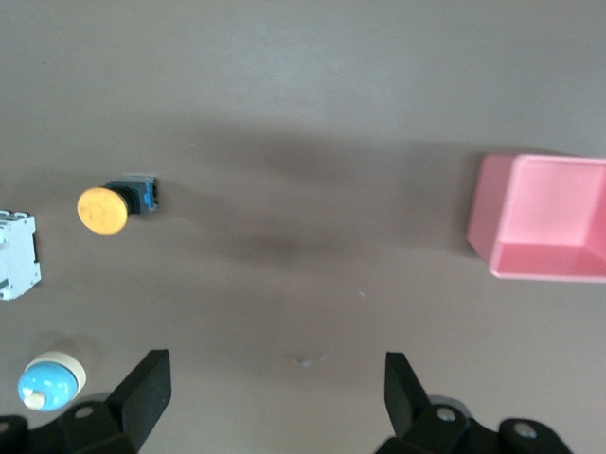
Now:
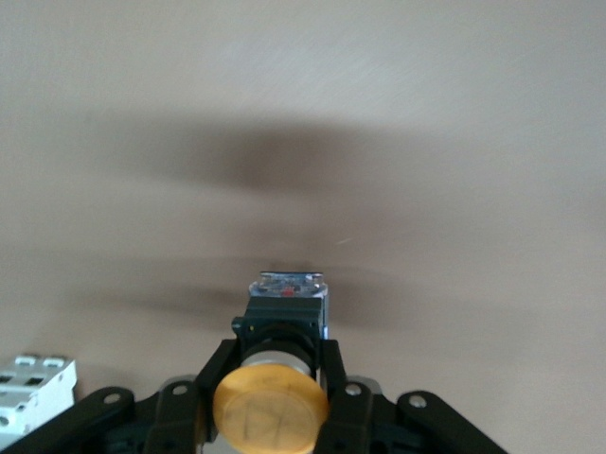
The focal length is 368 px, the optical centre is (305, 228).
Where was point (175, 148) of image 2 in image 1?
[94, 85]
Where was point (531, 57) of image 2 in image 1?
[287, 43]
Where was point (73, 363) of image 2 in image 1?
[33, 217]
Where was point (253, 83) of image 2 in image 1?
[136, 50]
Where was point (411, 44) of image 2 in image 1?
[222, 33]
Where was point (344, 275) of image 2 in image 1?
[194, 166]
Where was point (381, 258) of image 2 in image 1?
[214, 156]
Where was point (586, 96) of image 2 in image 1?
[319, 67]
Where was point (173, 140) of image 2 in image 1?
[92, 80]
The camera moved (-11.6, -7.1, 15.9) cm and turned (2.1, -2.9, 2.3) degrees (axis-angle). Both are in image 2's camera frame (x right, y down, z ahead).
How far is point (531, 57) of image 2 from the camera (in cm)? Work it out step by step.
Match in image 1: (287, 43)
Lens distortion: small
With the camera's turn undone = (287, 43) rotated by (-2.1, 2.9, -2.3) degrees = (299, 60)
Shift in x = 299 - 531 = -232 px
Pixels from centre = 299 - 305 = -6 px
Depth = (focal length * move right - pixels from centre * move ahead) / shift = (368 * (-11.6) - (-6) * 15.9) / (-232) = (-4268.8 - (-95.4)) / (-232) = -4173.4 / (-232) = 18.0 cm
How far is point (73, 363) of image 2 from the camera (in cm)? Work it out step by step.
Match in image 1: (33, 217)
Lens distortion: small
With the camera's turn undone = (33, 217) rotated by (-2.1, 2.9, -2.3) degrees = (61, 241)
Shift in y = 241 - 363 = -122 px
Pixels from centre = 241 - 228 = 13 px
Depth = (focal length * move down - pixels from centre * move ahead) / shift = (368 * (-7.1) - 13 * 15.9) / (-122) = (-2612.8 - 206.7) / (-122) = -2819.5 / (-122) = 23.1 cm
